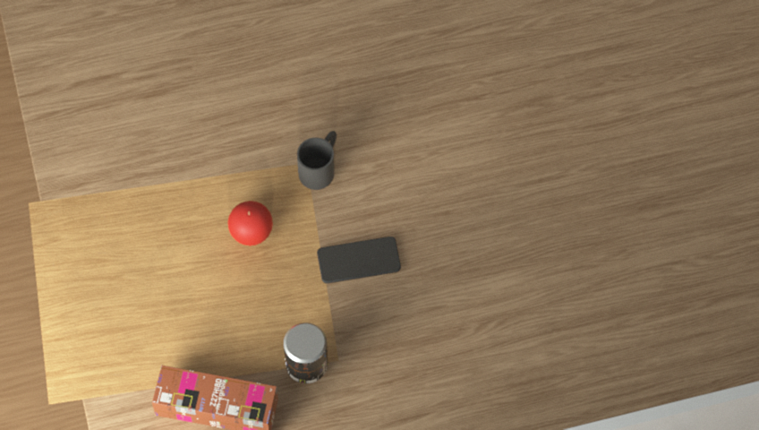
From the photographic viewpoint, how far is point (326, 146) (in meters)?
3.773

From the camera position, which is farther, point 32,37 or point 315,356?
point 32,37

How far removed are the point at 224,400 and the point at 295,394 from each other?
142 millimetres

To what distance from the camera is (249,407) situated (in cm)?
356.3

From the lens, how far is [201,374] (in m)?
3.588

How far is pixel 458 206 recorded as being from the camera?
3.796 meters

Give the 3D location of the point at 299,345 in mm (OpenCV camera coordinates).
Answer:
(-137, 222, 3565)

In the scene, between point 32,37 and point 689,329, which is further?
point 32,37

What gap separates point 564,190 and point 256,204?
564 millimetres

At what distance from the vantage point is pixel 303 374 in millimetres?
3605

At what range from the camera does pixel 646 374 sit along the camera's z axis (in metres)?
3.663

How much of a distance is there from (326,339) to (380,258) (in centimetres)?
23.6

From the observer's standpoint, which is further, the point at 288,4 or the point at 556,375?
the point at 288,4

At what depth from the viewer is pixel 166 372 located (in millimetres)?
3589

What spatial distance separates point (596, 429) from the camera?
3.316 metres

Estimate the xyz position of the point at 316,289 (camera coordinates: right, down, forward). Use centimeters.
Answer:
(-11.3, 13.3, 372.6)

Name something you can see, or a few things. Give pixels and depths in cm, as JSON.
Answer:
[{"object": "can", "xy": [305, 352], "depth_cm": 355.9}, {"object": "phone", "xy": [358, 260], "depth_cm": 374.2}]

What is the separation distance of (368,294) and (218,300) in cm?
26.6
